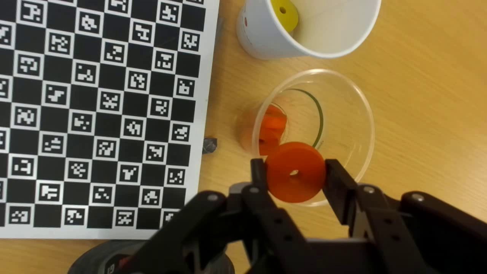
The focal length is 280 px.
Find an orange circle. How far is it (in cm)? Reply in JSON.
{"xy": [294, 180], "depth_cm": 15.9}
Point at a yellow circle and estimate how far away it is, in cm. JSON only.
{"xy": [287, 13], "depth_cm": 25.7}
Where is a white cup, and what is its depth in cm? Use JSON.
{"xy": [338, 23], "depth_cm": 21.4}
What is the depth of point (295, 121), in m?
0.295
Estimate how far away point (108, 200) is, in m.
0.238
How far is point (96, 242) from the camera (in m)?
0.251
